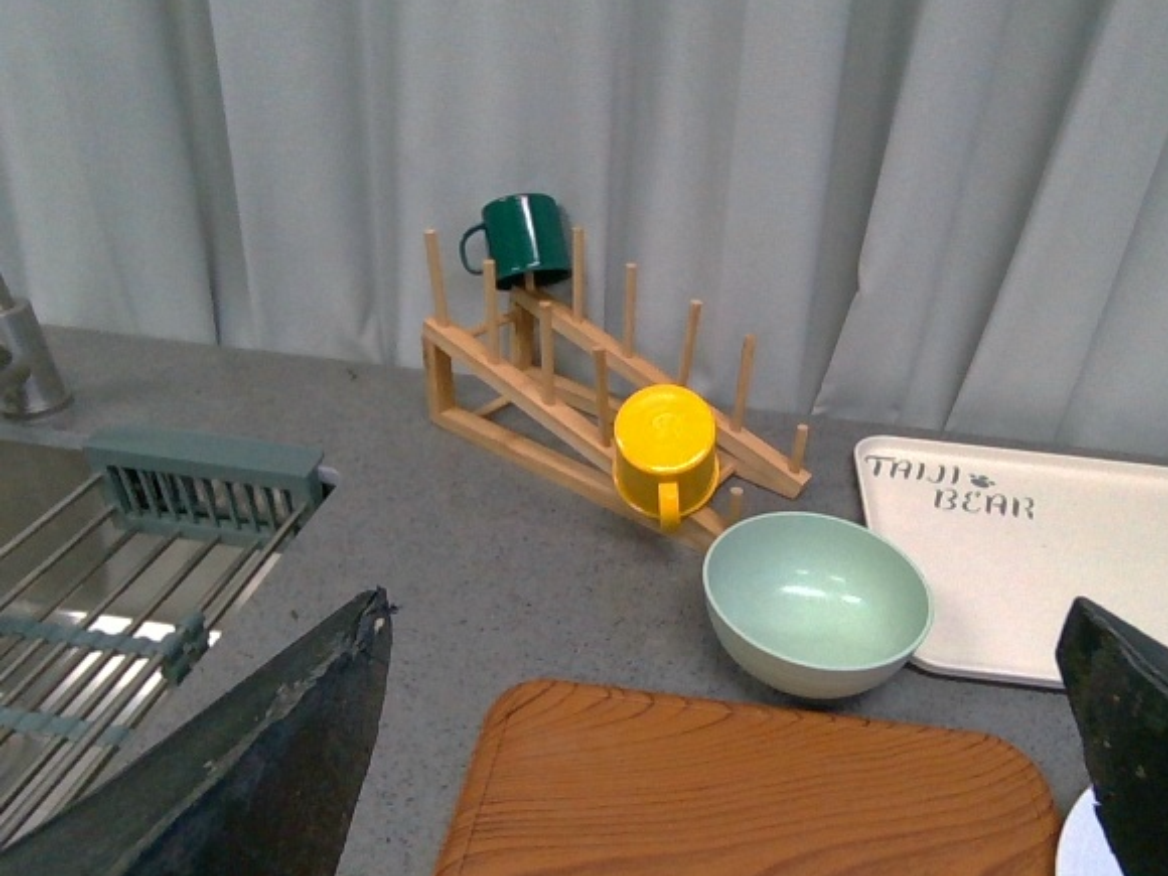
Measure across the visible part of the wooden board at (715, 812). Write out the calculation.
Actual span ≈ 30.7 cm
Edge pixels: (456, 812), (1056, 812)
Apparent span = 1056 - 456 = 600 px
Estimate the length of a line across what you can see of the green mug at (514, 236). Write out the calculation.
Actual span ≈ 7.7 cm
Edge pixels: (512, 196), (517, 287)
Apparent span = √((517 - 512)² + (287 - 196)²) = 91 px
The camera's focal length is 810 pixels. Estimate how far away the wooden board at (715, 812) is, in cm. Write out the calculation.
Distance = focal length · actual span / apparent span = 810 · 30.7 / 600 = 41.4 cm
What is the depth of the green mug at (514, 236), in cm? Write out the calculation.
Distance = focal length · actual span / apparent span = 810 · 7.7 / 91 = 68.5 cm
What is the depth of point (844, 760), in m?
0.43
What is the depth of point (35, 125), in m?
0.72
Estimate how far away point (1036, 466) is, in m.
0.72
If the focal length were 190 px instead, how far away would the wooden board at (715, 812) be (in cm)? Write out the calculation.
Distance = focal length · actual span / apparent span = 190 · 30.7 / 600 = 9.7 cm
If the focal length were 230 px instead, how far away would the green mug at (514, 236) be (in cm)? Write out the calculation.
Distance = focal length · actual span / apparent span = 230 · 7.7 / 91 = 19.5 cm
